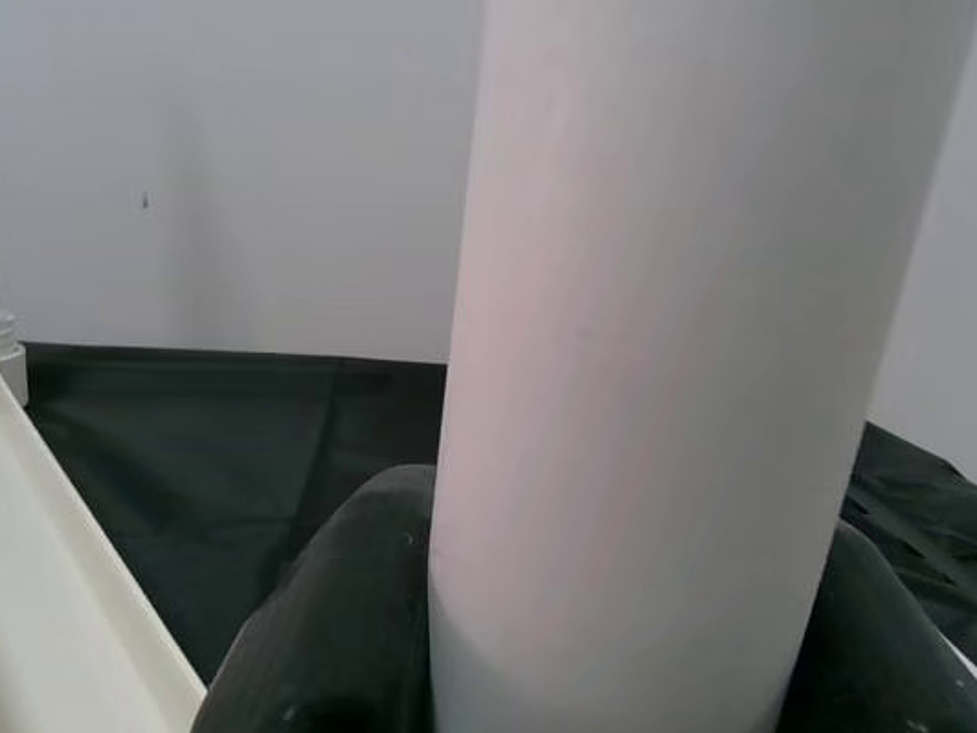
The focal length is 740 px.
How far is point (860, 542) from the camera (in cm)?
7.0
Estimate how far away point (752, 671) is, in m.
0.06
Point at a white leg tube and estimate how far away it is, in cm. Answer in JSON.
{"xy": [700, 173], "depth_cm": 5.1}
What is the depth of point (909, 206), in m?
0.06
